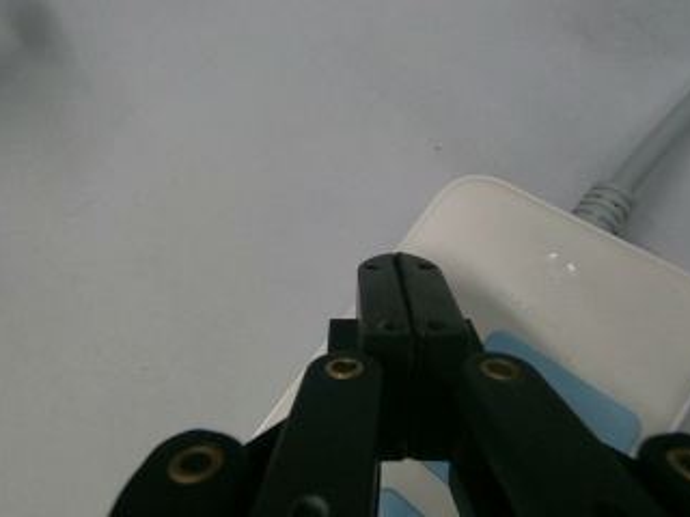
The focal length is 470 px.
nearest to cam (pixel [475, 401]|pixel [292, 67]):
Pixel [475, 401]
measured depth of pixel [529, 296]:
106 mm
camera depth of pixel [449, 319]:
77 mm
straight-line distance pixel [529, 296] to pixel [335, 182]:
84 mm
